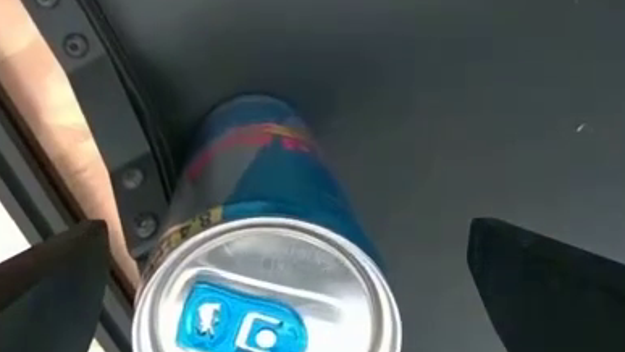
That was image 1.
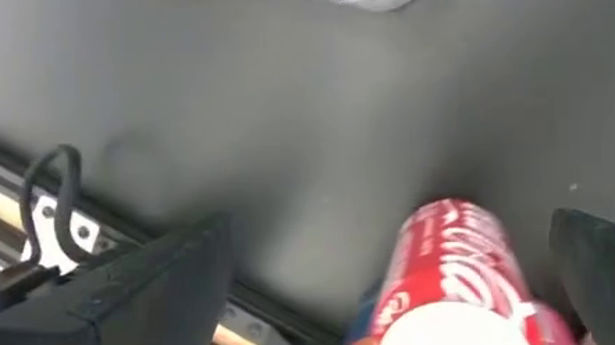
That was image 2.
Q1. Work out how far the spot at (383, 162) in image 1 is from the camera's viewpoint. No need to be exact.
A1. 9 inches

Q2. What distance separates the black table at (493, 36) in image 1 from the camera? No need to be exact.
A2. 9 inches

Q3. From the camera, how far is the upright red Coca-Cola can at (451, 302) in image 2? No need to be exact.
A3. 6 inches

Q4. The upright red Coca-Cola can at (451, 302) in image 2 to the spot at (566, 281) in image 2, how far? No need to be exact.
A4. 2 inches

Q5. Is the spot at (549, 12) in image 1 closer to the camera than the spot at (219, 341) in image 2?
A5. Yes

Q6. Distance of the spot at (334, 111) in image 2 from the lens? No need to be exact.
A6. 11 inches

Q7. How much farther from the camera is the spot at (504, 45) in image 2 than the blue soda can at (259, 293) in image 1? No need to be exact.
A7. 5 inches

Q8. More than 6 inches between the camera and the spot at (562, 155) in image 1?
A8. Yes

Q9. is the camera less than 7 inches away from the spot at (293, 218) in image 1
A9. Yes

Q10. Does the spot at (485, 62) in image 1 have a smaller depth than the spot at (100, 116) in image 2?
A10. Yes

